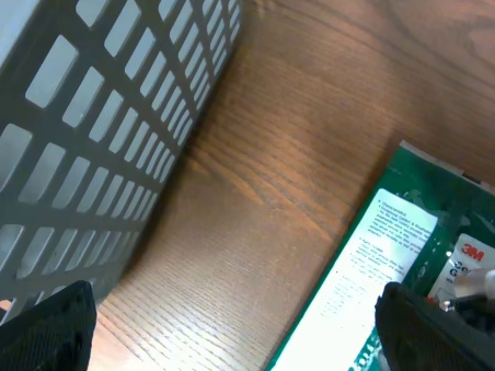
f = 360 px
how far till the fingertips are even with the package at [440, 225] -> approximately 0.17 m
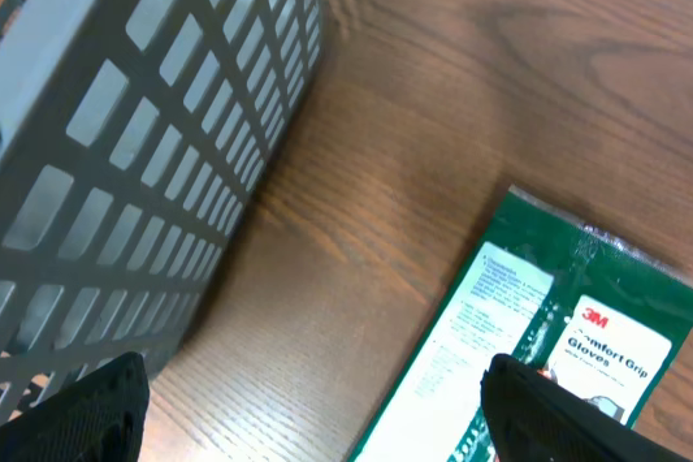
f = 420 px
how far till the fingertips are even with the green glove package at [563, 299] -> approximately 0.16 m
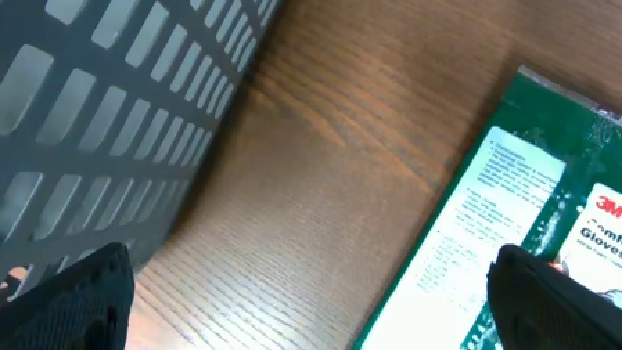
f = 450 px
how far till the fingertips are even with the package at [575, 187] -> approximately 0.16 m
